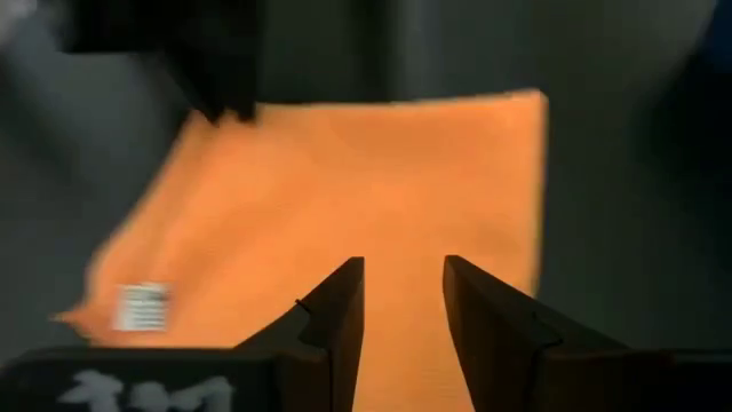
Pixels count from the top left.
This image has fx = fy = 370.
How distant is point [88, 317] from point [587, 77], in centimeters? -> About 29.4 centimeters.
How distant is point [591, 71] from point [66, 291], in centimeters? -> About 31.3 centimeters.
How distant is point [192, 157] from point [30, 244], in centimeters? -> About 10.7 centimeters.
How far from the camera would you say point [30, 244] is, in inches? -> About 8.5 inches.
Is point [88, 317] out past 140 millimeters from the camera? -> Yes.
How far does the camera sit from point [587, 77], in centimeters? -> About 20.7 centimeters.
